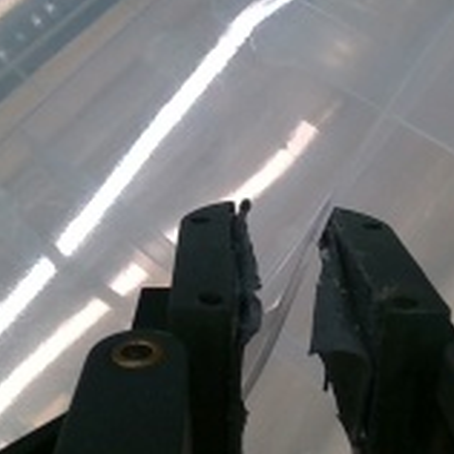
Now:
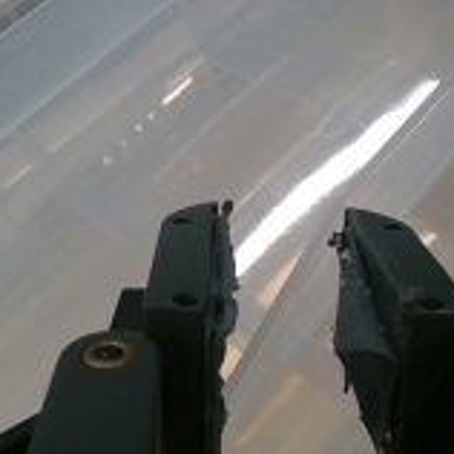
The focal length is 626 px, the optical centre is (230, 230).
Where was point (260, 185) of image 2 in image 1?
hidden
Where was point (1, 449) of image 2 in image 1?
on the gripper
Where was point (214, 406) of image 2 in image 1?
on the gripper
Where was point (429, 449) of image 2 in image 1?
on the gripper
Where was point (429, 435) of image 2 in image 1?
on the gripper
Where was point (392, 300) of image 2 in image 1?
on the gripper
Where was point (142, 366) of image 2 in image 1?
on the gripper
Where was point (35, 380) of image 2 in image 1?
out of view
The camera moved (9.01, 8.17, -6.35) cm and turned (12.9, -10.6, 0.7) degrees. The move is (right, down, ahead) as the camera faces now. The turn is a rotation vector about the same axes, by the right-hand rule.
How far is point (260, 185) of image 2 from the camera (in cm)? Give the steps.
Match in image 1: hidden, so can't triangulate
Depth ≈ 30.6 cm
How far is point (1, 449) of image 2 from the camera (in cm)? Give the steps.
Match in image 1: it moves with the camera, so can't triangulate
Depth ≈ 6.6 cm
